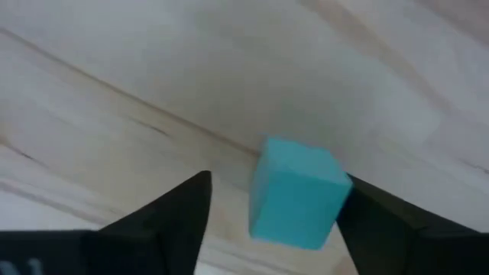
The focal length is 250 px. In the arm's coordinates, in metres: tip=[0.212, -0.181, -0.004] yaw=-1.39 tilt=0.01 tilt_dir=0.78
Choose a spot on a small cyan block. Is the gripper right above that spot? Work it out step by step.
Small cyan block: at (301, 186)
Spot straight below the gripper: (272, 181)
Error right in the image ≈ 0.008 m
Error up in the image ≈ 0.011 m (measured parallel to the ground, though from here the point appears below the landing spot)
Image right, in the arm's axes = (cos(yaw), sin(yaw)) = (cos(-1.39), sin(-1.39)) = (0.180, -0.984)
Image up, in the arm's axes = (-sin(yaw), cos(yaw)) = (0.984, 0.180)
Move = error right × image right + error up × image up = 0.008 × (0.180, -0.984) + 0.011 × (0.984, 0.180) = (0.012, -0.006) m
New position = tip + move = (0.212, -0.181) + (0.012, -0.006) = (0.224, -0.187) m
Length of the move = √(0.012² + (-0.006)²) = 0.013 m
Lined up (within 0.02 m)? 0.013 < 0.02, so yes
